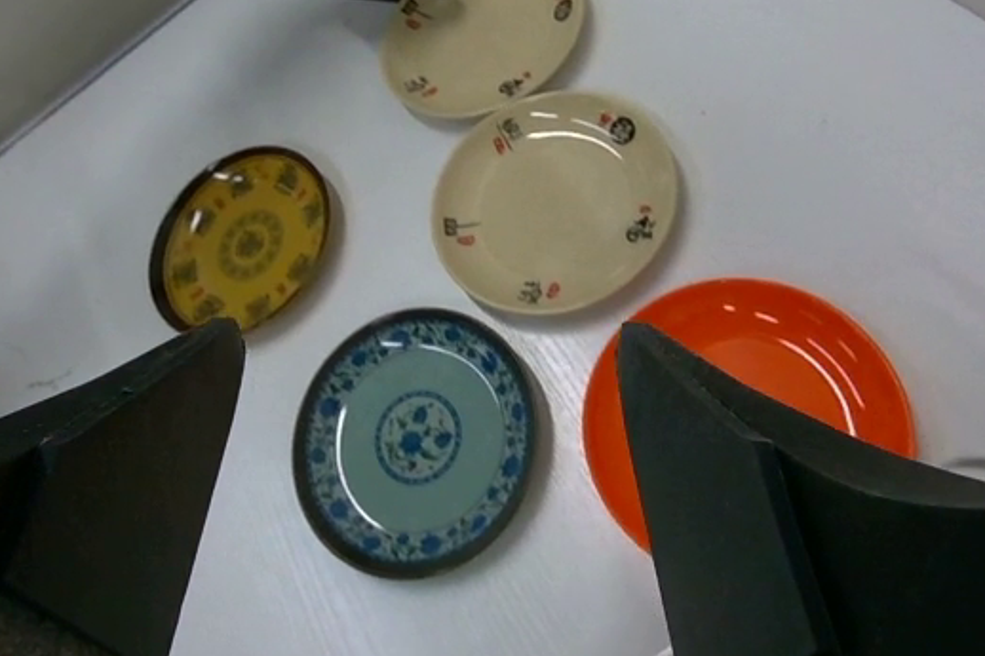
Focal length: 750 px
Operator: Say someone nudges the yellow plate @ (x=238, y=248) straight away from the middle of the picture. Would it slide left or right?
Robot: Left
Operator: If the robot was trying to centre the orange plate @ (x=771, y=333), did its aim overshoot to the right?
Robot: No
